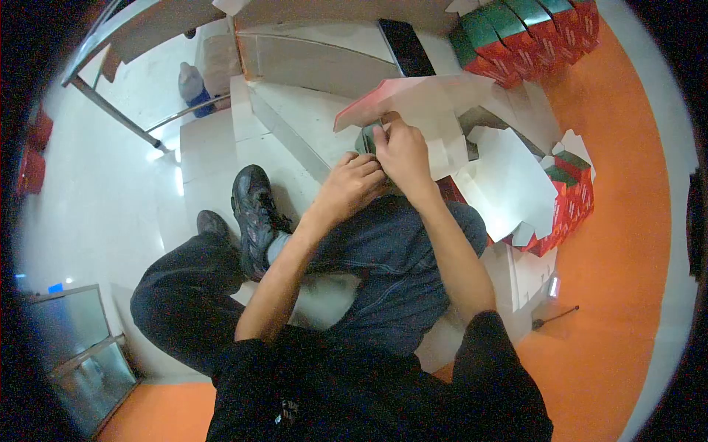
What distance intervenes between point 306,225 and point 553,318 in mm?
953

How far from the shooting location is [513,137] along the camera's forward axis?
35.8 centimetres

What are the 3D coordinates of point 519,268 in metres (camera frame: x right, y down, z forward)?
(0.508, 0.140, 0.576)

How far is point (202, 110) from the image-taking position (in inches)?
31.85

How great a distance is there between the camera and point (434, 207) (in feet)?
0.947

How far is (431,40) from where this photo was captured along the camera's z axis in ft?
1.182

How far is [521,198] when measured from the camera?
1.330ft

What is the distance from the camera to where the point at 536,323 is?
0.603 metres

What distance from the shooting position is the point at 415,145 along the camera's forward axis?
11.19 inches

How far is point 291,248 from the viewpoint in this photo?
1.026 feet

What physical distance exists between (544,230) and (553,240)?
15.5 cm

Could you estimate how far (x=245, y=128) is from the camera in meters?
0.522

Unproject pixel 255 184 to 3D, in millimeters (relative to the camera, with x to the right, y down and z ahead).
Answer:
(-222, -86, 445)

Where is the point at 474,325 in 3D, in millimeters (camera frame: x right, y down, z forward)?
(176, 154, 287)
